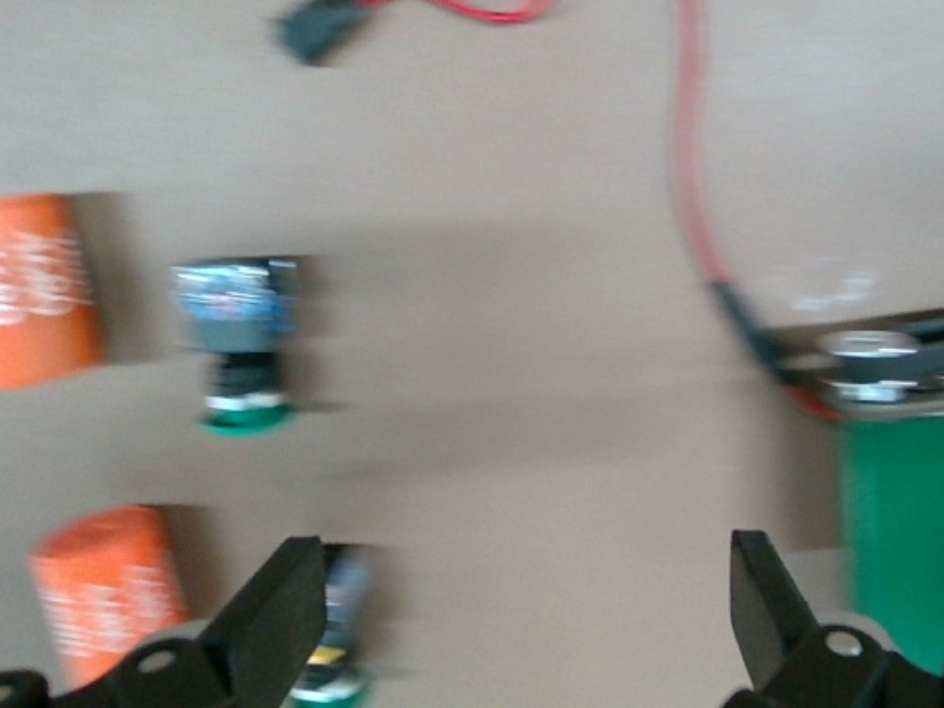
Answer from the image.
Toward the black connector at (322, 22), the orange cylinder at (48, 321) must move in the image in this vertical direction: up.
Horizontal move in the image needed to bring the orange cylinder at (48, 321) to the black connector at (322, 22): right.
